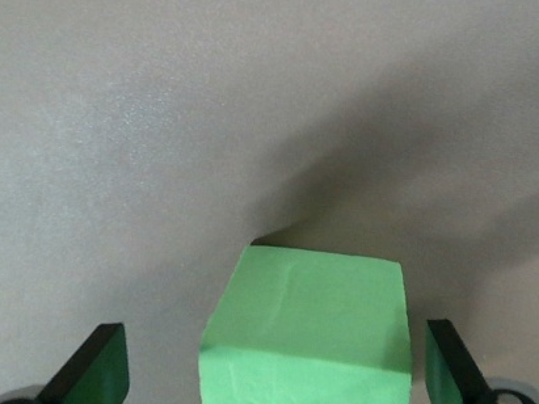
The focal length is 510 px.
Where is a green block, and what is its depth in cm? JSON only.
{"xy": [306, 344], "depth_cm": 13.6}
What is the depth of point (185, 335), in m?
0.214
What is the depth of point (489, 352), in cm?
19.7
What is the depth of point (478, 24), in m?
0.163
